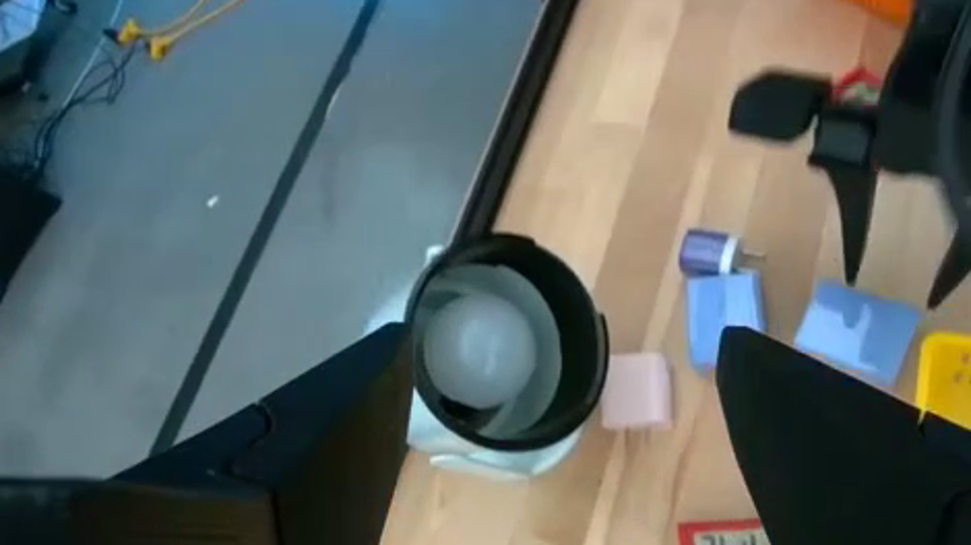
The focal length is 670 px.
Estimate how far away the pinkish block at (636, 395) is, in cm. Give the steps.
True size ≈ 4.6 cm
Opposite edges: (636, 354), (636, 428)
Size in the image = 428 − 354 = 74 px
Distance = focal length × true size / size in the image = 670 × 4.6 / 74 = 41.6 cm
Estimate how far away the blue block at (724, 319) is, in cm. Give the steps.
True size ≈ 4.4 cm
Opposite edges: (688, 324), (762, 315)
Size in the image = √((762 − 688)² + (324 − 315)²) = 75 px
Distance = focal length × true size / size in the image = 670 × 4.4 / 75 = 39.3 cm
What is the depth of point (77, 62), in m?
2.846
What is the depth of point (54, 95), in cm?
280.1
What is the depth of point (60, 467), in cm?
184.7
